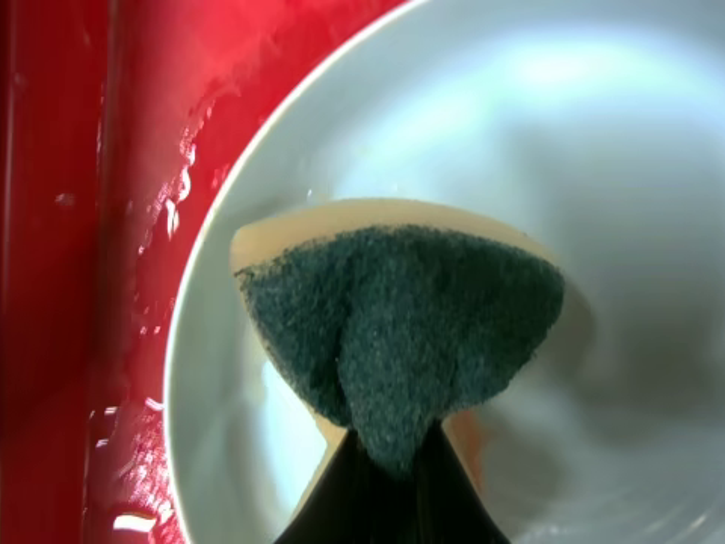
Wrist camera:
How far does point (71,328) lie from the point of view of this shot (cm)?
Roughly 11.3 cm.
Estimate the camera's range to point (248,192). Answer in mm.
Roughly 110 mm.
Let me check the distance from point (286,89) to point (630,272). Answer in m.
About 0.090 m, straight-line.
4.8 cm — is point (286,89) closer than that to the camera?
no
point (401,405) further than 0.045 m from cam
yes
